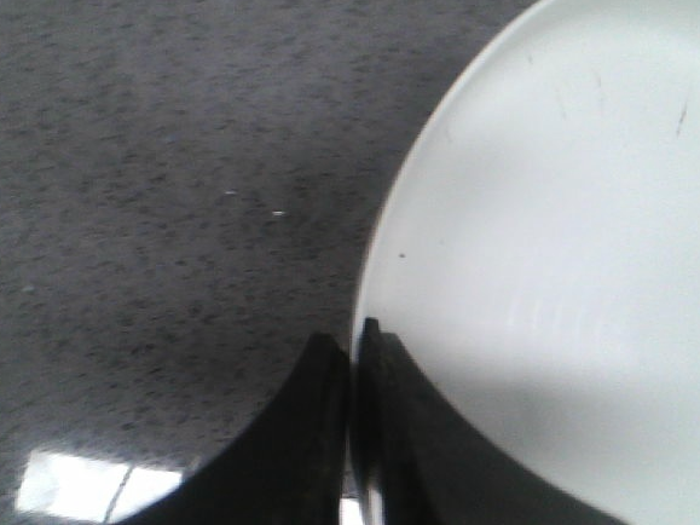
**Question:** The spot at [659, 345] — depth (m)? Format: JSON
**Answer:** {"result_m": 0.164}

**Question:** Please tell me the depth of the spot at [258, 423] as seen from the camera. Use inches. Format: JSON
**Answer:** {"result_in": 3.4}

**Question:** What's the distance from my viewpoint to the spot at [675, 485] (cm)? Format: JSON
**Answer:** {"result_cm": 16.4}

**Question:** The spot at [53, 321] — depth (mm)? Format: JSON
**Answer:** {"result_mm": 235}

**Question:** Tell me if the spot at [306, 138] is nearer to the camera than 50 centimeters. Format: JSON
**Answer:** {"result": true}

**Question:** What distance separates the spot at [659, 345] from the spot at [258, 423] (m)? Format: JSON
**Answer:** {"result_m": 0.125}

